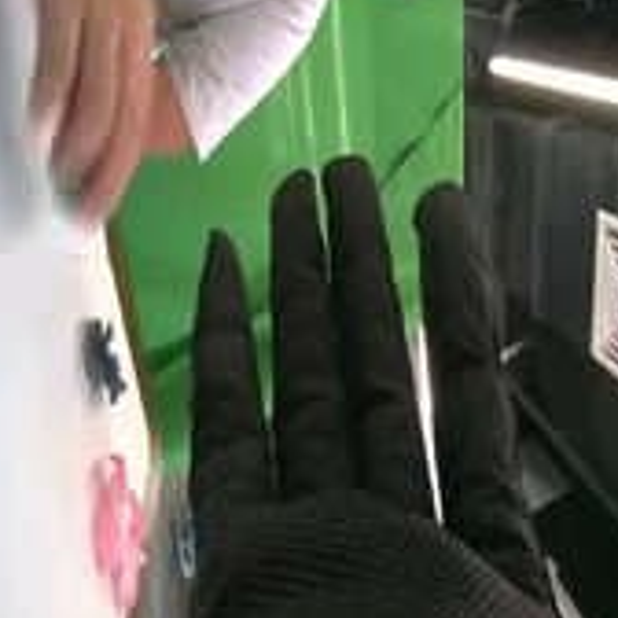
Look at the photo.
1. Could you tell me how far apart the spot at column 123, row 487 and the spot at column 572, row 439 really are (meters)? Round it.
About 3.2 metres, straight-line.
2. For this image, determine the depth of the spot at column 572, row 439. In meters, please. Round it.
About 2.8 metres from the camera.
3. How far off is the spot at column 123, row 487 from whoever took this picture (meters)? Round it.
It's roughly 0.4 metres from the lens.
